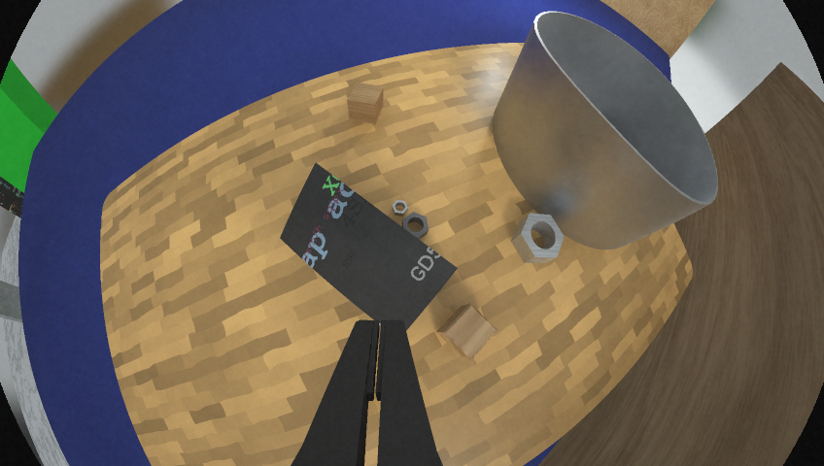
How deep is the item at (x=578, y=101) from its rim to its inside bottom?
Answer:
0.099 meters
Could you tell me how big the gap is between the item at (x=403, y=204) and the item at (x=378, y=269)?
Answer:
0.015 meters
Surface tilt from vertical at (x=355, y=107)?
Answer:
0 degrees
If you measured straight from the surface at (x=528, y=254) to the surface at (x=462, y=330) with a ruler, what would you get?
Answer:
0.073 meters
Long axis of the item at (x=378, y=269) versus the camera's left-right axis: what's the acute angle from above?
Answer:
37 degrees
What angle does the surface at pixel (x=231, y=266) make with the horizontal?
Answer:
0 degrees
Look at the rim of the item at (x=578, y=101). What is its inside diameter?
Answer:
0.196 meters
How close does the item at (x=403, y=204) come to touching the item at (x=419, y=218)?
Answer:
0.004 meters
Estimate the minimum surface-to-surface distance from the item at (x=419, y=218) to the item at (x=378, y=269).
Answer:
0.007 meters
